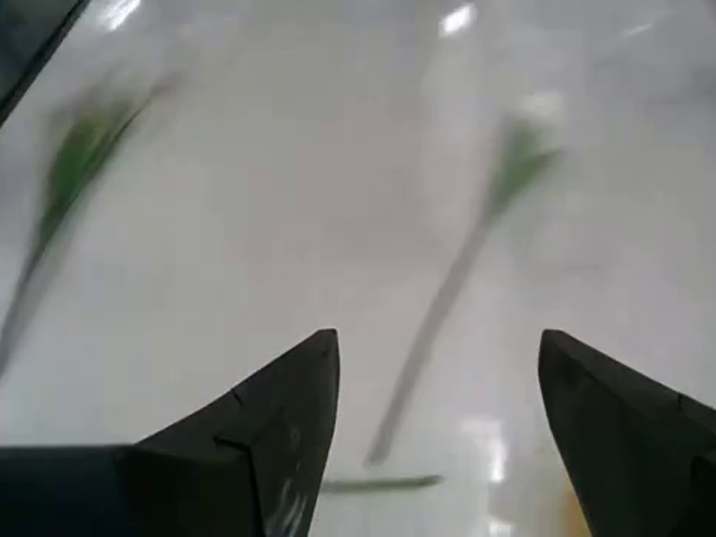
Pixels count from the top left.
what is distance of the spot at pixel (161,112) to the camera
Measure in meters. 0.442
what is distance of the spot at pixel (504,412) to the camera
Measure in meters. 0.288
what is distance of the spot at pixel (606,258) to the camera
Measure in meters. 0.344
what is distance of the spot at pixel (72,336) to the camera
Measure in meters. 0.328
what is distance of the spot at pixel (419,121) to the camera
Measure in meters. 0.429
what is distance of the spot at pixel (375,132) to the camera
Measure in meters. 0.423
